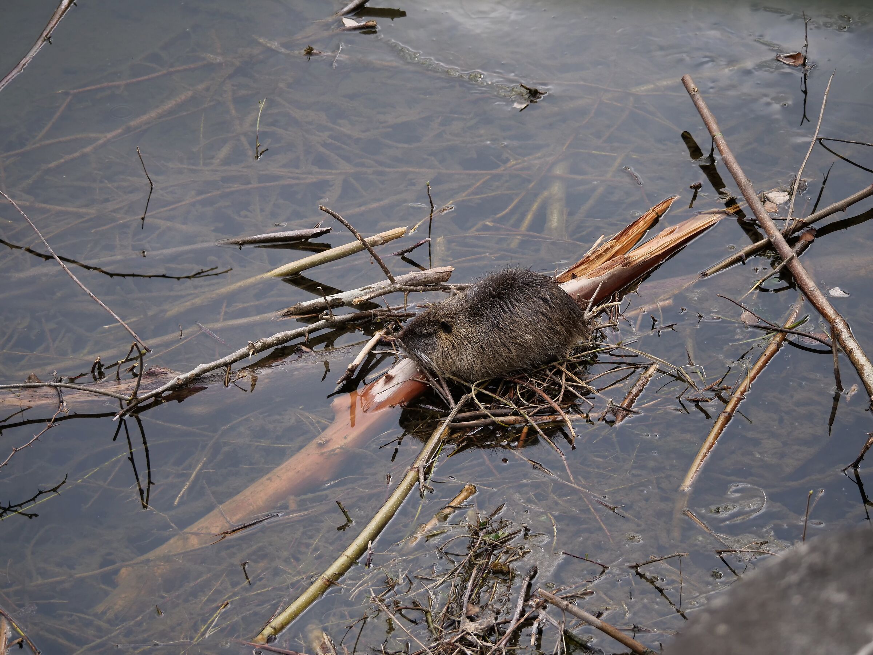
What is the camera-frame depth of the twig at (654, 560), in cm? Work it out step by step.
Edge pixels: (630, 568), (683, 552)
True span across the view ≈ 10.6 cm
Apparent span = √((683 − 630)² + (568 − 552)²) = 55 px
Focal length ≈ 5020 px
Distance = focal length × true span / apparent span = 5020 × 10.6 / 55 = 967.5 cm
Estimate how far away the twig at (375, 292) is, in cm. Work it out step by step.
Edge pixels: (279, 315), (453, 269)
True span across the view ≈ 38.2 cm
Apparent span = √((453 − 279)² + (315 − 269)²) = 180 px
Distance = focal length × true span / apparent span = 5020 × 38.2 / 180 = 1065.4 cm
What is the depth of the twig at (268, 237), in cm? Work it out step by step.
Edge pixels: (218, 244), (329, 232)
True span across the view ≈ 24.5 cm
Apparent span = √((329 − 218)² + (244 − 232)²) = 112 px
Distance = focal length × true span / apparent span = 5020 × 24.5 / 112 = 1098.1 cm
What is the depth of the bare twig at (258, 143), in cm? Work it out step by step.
Edge pixels: (263, 98), (260, 158)
True span across the view ≈ 13.3 cm
Apparent span = √((263 − 260)² + (158 − 98)²) = 60 px
Distance = focal length × true span / apparent span = 5020 × 13.3 / 60 = 1112.8 cm
